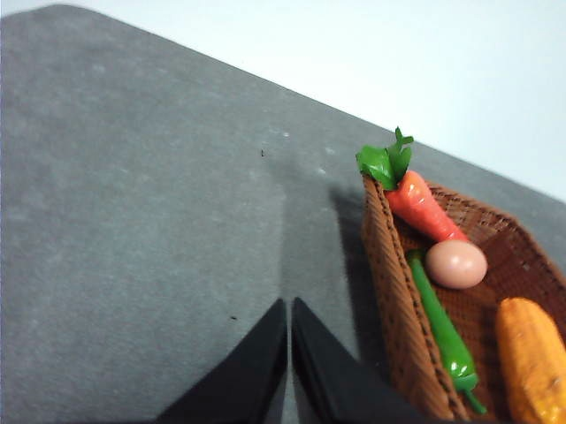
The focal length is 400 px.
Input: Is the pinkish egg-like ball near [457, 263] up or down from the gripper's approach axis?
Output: down
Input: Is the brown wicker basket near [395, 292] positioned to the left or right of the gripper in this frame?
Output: right
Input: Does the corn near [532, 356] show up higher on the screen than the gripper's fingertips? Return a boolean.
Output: false
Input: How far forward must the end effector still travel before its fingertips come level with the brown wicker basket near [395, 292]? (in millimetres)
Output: about 125 mm
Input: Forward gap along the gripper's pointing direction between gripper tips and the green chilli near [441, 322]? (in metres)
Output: about 0.133 m
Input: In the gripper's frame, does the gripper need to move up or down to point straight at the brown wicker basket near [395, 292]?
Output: down
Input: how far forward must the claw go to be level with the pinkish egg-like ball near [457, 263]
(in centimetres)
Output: about 21.4 cm
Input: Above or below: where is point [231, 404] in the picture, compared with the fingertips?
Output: below
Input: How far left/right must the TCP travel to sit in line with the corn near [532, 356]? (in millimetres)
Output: 167 mm to the right
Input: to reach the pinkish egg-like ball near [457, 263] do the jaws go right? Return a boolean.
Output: true
